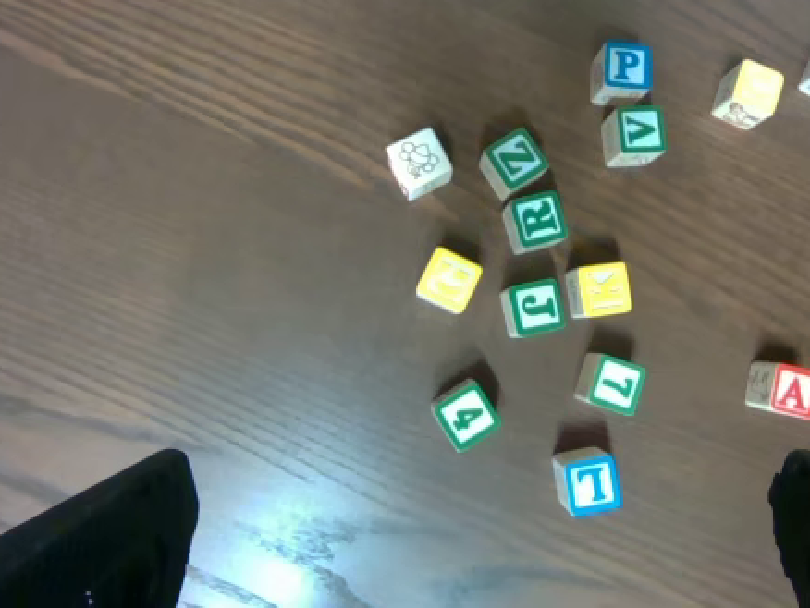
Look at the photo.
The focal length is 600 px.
The TCP must translate sideways to align with the block @ (x=792, y=389), by 19.3cm to the right.
Ignoring sideways offset, the block @ (x=792, y=389) is ahead of the fingertips along the gripper's pointing direction by 22.9cm.
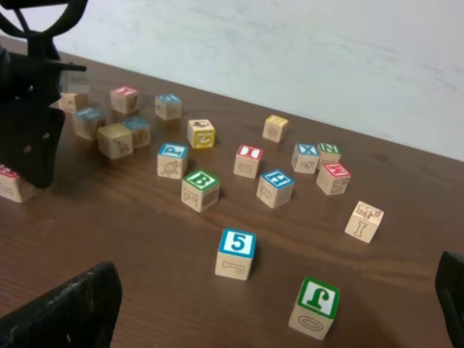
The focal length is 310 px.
The TCP must translate sideways to align with the block, by 24.9cm to the left.
Ignoring sideways offset, the block is ahead of the fingertips along the gripper's pointing direction by 18.7cm.
